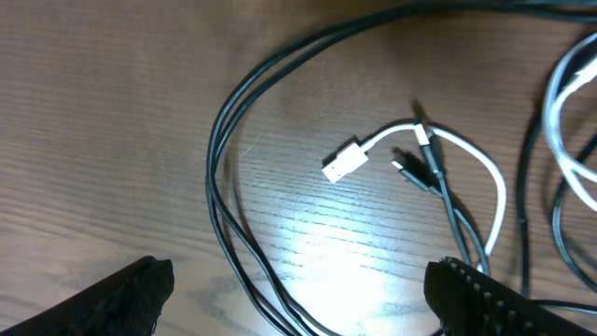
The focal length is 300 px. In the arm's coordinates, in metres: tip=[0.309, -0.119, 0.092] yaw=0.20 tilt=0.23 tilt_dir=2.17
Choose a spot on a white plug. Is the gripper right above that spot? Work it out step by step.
White plug: pixel (351, 158)
Where the gripper would land: (314, 182)
Offset right in the picture ≈ 0.022 m
Offset up in the picture ≈ 0.017 m
Picture right, in the arm's axes = (cos(yaw), sin(yaw)) = (cos(0.20), sin(0.20)) = (0.980, 0.199)
Picture up, in the arm's axes = (-sin(yaw), cos(yaw)) = (-0.199, 0.980)
Move = offset right · picture right + offset up · picture up = 0.022 · (0.980, 0.199) + 0.017 · (-0.199, 0.980) = (0.018, 0.021) m
Goal = tip + move = (0.309, -0.119) + (0.018, 0.021) = (0.327, -0.098) m
Distance to move = √(0.018² + 0.021²) = 0.028 m
Lined up (within 0.02 m)? 0.028 ≥ 0.02, so no
